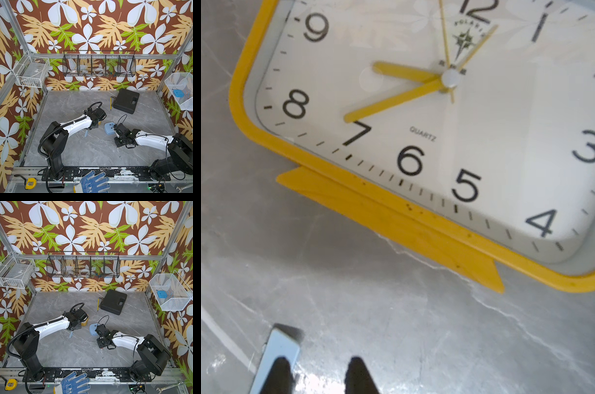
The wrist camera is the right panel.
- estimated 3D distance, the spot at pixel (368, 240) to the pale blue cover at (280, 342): 64 mm
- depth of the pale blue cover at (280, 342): 152 mm
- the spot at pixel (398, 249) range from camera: 159 mm
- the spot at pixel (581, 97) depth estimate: 137 mm
